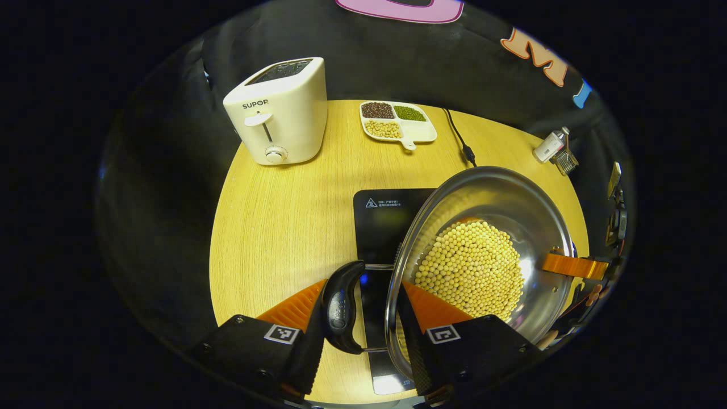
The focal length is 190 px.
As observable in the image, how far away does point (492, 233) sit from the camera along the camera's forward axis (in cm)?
20.4

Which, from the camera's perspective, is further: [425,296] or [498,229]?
[498,229]

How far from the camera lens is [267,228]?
23.6 cm

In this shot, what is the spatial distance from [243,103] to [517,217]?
409mm

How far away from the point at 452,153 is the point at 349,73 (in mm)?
309

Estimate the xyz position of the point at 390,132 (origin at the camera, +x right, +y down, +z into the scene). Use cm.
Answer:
(5.1, -17.0, 32.6)

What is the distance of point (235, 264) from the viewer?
20.6 cm

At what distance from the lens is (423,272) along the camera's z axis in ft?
0.591

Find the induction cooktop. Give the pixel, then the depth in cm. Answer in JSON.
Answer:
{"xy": [377, 218], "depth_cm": 20.7}

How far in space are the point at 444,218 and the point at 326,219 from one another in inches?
6.12

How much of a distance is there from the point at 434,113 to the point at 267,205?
45.1 centimetres

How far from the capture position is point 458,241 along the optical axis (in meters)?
0.195

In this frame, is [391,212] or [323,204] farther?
[323,204]

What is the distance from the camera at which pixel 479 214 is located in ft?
0.674

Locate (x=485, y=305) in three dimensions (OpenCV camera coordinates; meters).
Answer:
(0.153, 0.139, 0.160)

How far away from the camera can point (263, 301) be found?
0.189 metres

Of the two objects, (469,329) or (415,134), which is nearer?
(469,329)

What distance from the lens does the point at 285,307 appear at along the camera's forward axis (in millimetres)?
88
